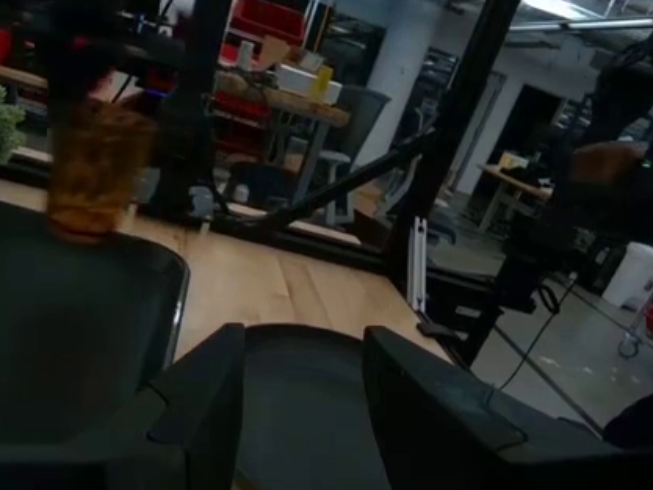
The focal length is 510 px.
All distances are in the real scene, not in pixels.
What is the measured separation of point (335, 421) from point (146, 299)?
22.1 centimetres

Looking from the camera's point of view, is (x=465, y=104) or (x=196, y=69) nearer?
(x=196, y=69)

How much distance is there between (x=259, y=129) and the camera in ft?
11.395

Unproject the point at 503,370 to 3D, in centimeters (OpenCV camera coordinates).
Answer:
(98.5, 70.9, 296.5)

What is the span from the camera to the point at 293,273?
2.342 feet

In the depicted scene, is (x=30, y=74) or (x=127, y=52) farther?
(x=30, y=74)

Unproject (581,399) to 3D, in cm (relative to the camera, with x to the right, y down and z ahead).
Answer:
(140.8, 86.8, 296.7)

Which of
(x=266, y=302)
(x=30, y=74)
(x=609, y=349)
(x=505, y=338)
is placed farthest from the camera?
(x=609, y=349)

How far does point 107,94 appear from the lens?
0.413 m

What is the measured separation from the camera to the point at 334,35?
5.195m

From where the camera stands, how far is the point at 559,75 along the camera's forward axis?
17.809 ft

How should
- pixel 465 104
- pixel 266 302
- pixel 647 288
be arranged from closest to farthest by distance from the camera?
pixel 266 302 → pixel 465 104 → pixel 647 288

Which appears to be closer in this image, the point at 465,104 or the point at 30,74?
the point at 465,104

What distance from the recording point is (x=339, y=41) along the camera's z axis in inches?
205.61

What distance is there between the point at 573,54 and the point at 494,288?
5.344 m

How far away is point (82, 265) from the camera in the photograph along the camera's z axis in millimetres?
506

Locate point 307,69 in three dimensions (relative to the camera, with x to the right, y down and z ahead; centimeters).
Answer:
(-11.1, -94.9, 279.2)

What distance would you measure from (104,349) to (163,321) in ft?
0.239

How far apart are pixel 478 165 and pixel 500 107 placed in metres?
0.612

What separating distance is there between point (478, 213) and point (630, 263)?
4.675ft

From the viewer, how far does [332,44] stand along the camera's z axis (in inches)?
205.50

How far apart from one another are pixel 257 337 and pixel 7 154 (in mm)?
421

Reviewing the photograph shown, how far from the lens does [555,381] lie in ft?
10.088
